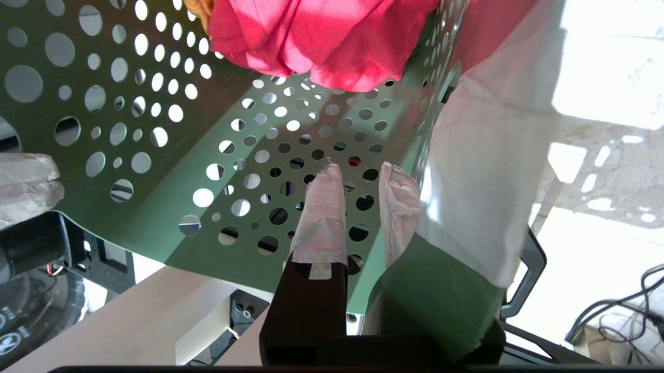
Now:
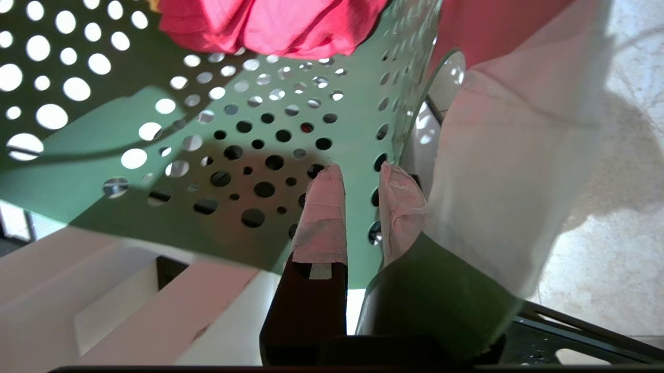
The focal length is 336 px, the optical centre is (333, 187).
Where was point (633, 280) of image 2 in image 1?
out of view
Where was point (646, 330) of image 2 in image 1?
out of view
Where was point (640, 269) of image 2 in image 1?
out of view
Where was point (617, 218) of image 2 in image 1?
out of view
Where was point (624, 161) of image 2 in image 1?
out of view
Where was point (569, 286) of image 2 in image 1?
out of view
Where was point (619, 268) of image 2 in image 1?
out of view
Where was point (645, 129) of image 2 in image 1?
out of view
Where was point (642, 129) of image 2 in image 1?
out of view
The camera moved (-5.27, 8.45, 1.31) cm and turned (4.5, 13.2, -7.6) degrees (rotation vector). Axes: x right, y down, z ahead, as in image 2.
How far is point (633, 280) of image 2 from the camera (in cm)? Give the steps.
Match in image 1: out of view, so can't triangulate
Depth ≈ 62.9 cm
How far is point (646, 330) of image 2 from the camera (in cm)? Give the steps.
Match in image 1: out of view, so can't triangulate
Depth ≈ 65.5 cm
